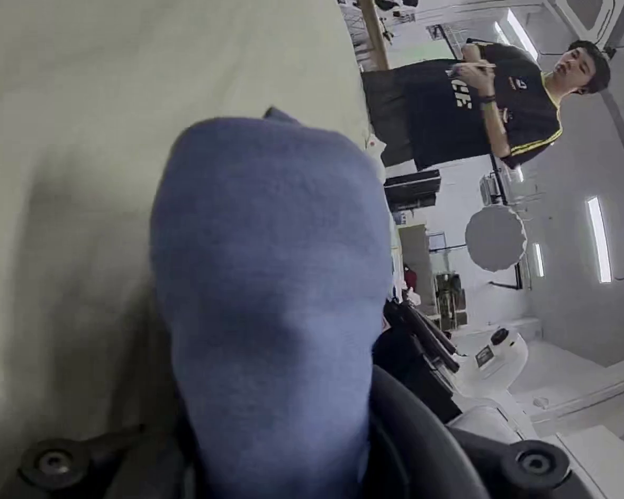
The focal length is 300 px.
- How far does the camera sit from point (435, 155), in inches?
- 38.8 inches.
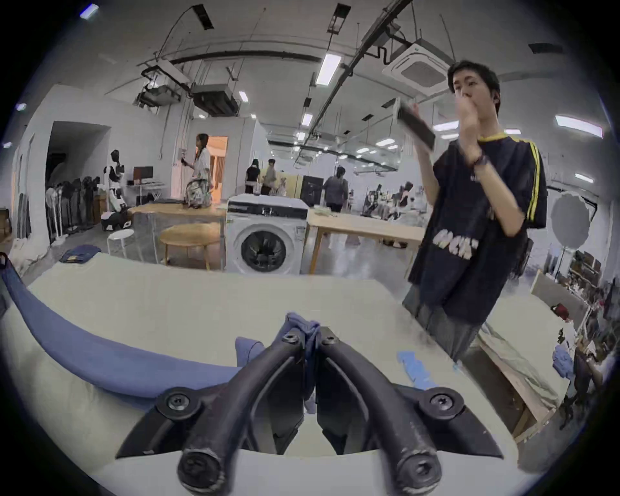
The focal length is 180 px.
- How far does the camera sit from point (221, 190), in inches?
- 220.3 inches.
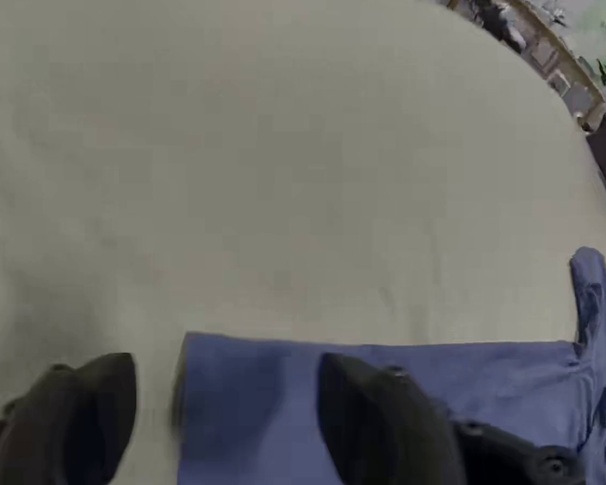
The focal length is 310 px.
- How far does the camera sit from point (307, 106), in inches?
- 8.7 inches.
